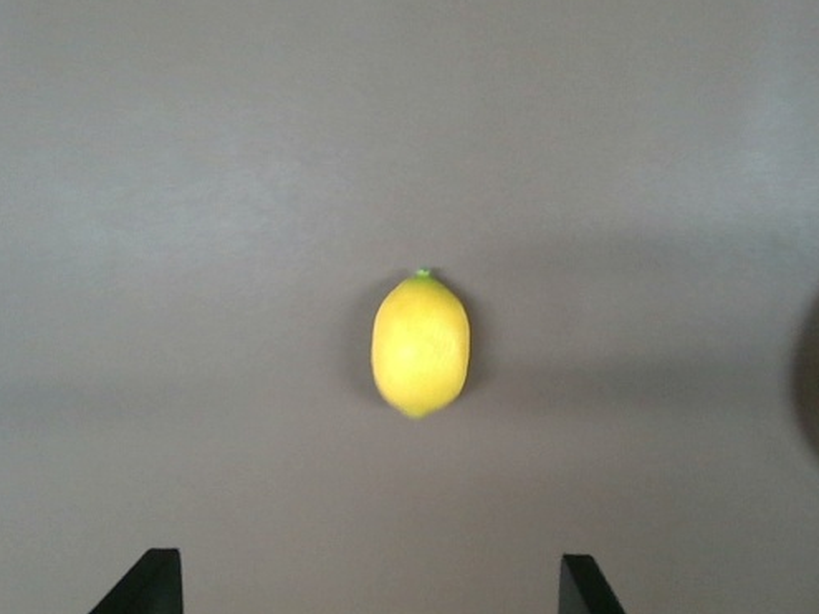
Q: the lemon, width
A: 2.3 inches
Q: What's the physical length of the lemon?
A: 3.7 inches
